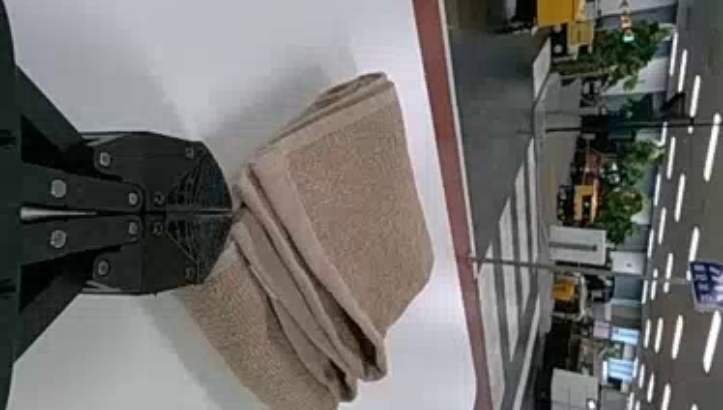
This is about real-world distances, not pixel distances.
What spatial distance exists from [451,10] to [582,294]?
7156mm

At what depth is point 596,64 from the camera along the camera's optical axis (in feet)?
25.018

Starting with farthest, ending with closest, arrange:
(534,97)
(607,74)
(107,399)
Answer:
1. (607,74)
2. (534,97)
3. (107,399)

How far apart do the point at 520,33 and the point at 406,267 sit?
5.804 m

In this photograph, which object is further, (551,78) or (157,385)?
(551,78)

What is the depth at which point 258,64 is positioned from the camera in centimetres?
27.1

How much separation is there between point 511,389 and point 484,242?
8.331ft

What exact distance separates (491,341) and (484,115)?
7.753 ft

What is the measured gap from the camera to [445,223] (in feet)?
1.874

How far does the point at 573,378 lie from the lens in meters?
7.204

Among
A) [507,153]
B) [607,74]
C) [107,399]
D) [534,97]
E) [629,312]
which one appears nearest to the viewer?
[107,399]

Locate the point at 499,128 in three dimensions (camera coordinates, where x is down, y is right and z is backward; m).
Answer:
(-0.826, 1.495, -4.501)

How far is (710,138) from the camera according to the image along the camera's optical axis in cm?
721.8

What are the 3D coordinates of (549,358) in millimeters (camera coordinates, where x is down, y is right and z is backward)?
(3015, 3696, -8022)

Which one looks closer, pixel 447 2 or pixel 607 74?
pixel 447 2

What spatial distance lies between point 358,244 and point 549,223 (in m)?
8.296

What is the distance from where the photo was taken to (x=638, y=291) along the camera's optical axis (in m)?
10.915

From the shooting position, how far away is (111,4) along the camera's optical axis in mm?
194

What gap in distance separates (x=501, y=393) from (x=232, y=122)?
5.439 m

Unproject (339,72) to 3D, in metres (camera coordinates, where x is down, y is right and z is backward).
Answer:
(-0.109, -0.018, -0.348)

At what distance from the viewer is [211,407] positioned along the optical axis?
252 mm

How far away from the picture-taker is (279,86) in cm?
29.0

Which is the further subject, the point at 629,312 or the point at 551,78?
the point at 629,312
